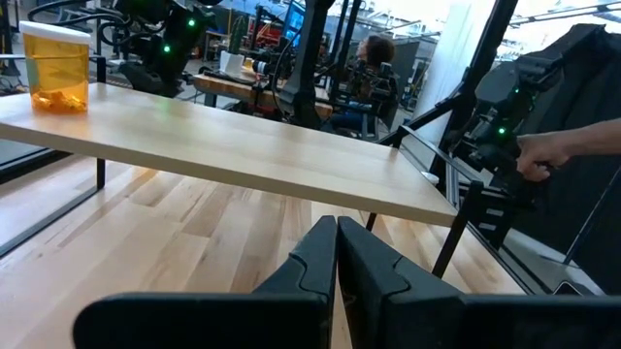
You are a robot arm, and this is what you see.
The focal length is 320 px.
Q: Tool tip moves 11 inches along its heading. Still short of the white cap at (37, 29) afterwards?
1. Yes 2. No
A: 2
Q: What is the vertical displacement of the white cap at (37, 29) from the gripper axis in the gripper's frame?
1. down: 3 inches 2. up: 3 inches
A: 2
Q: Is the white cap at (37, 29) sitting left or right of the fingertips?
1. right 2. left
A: 2
